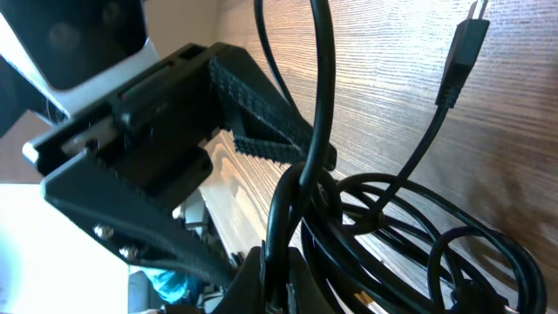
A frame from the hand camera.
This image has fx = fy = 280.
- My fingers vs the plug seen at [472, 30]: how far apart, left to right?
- Centering the tool tip on the plug seen at [472, 30] calls for a sideways translation of 9.1 cm right.
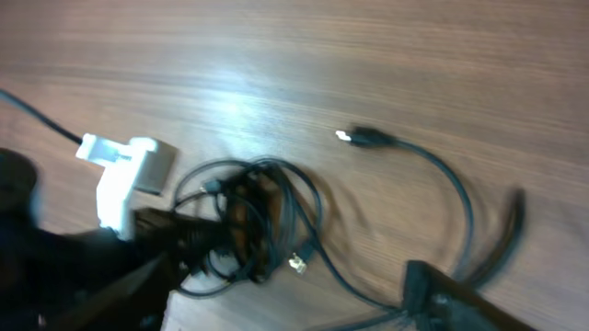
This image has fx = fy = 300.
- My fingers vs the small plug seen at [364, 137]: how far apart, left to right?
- Centering the tool tip on the small plug seen at [364, 137] calls for a sideways translation of 6.6 cm right.
